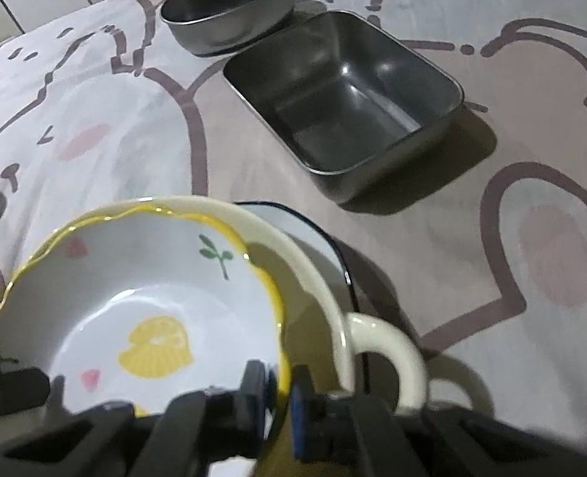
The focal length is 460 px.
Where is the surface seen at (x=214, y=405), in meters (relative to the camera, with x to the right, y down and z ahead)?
(-0.018, 0.037, 0.097)

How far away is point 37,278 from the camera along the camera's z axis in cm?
18.2

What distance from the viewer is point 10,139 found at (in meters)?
0.39

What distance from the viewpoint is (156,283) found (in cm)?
19.5

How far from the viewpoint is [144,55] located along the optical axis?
40.0 cm

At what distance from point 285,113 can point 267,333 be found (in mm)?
196

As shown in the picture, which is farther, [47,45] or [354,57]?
[47,45]

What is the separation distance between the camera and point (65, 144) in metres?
0.35

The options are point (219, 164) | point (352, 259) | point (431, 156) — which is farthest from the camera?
point (219, 164)

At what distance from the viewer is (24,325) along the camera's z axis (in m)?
0.18

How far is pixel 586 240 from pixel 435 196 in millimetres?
93

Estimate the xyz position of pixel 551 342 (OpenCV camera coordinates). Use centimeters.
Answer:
(12.9, 5.0, 19.9)

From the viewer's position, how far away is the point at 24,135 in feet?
1.25

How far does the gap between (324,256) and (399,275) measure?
0.07 m

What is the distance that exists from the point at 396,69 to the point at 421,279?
13.8 centimetres

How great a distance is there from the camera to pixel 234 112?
327 millimetres

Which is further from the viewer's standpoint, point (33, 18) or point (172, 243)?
point (33, 18)

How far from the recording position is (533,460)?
63 mm

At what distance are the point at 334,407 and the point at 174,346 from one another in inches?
4.00

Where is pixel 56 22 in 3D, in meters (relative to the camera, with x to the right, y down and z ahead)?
(-0.316, -0.299, 0.513)

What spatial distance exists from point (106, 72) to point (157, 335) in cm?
32.2

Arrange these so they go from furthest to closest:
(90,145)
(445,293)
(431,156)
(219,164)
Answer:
(90,145) > (219,164) > (431,156) > (445,293)

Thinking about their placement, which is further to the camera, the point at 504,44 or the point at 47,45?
the point at 47,45
